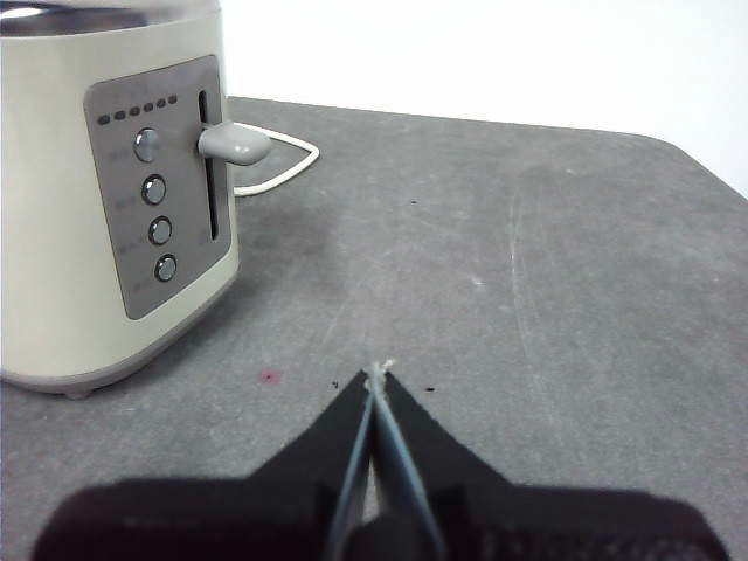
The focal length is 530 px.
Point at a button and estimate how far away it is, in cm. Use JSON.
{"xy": [146, 145], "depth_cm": 22.7}
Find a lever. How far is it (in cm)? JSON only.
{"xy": [229, 140], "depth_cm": 25.1}
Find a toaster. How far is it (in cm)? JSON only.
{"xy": [120, 140], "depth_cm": 21.4}
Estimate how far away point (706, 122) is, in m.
0.725
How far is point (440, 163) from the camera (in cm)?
59.4
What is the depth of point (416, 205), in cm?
49.6
